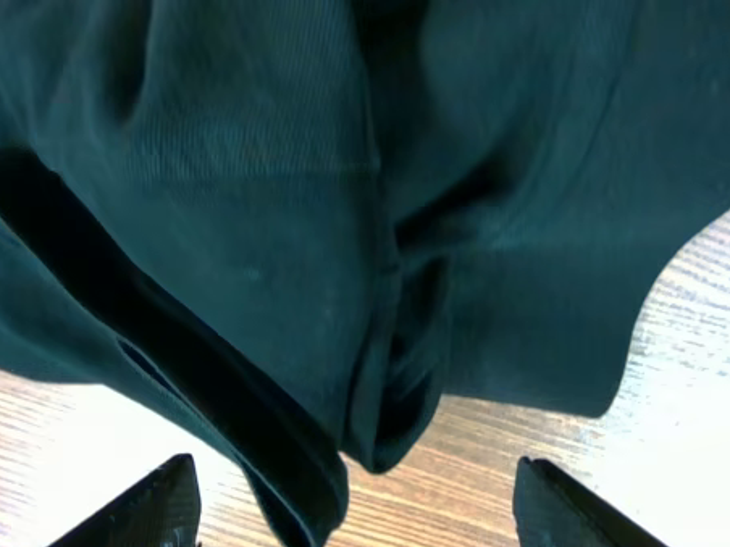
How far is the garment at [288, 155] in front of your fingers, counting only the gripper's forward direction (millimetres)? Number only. 35
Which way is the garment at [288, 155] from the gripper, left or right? left
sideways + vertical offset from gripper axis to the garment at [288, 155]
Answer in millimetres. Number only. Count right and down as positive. [-16, -52]
